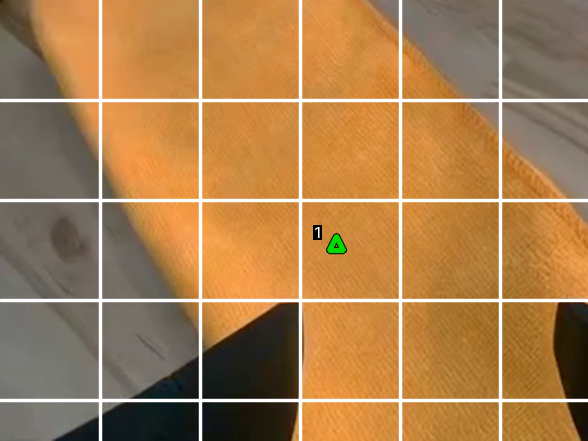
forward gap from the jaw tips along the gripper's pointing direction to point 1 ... 13 centimetres.
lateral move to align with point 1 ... Left 3 centimetres.
